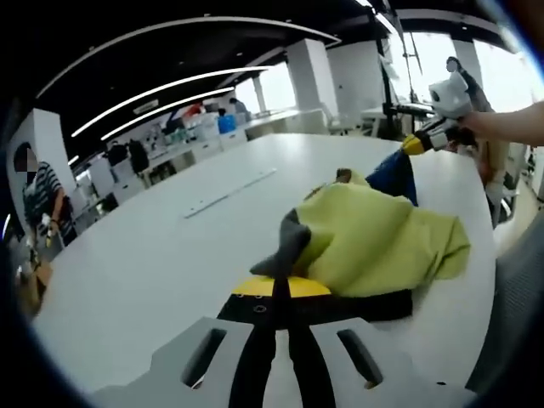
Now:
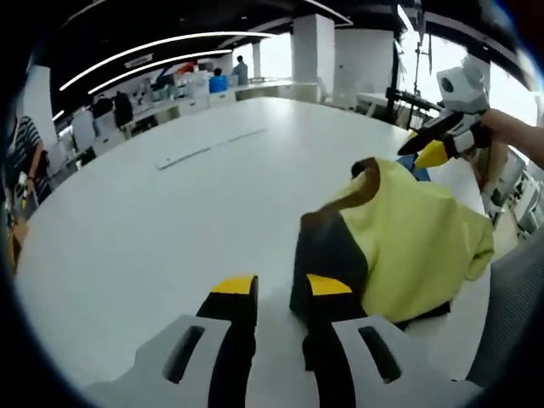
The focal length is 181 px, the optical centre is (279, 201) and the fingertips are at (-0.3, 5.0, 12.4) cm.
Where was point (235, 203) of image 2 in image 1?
[256, 244]
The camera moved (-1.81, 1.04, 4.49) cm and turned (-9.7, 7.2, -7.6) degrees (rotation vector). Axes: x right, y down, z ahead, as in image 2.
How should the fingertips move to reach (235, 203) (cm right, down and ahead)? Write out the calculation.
Same point in image 1: (256, 244)
Lens distortion: small
Corrected for the turn = (256, 244) rotated by (9.7, -7.2, 7.6) degrees = (230, 208)
Disparity in x = 230 − 235 = -5 px, too small to triangulate
Depth ≈ 22.5 cm
Right of the camera = (x − centre x) × depth ÷ focal length = (235 − 279) × 22.5 ÷ 181 = -5.5 cm
Down from the camera = (y − centre y) × depth ÷ focal length = (203 − 201) × 22.5 ÷ 181 = 0.2 cm
Offset = (right, down, depth) − fingertips = (-5.5, 0.2, 22.5) − (-0.3, 5.0, 12.4) = (-5.2, -4.8, 10.1) cm
If I closed now, would that point be between the fingertips? no
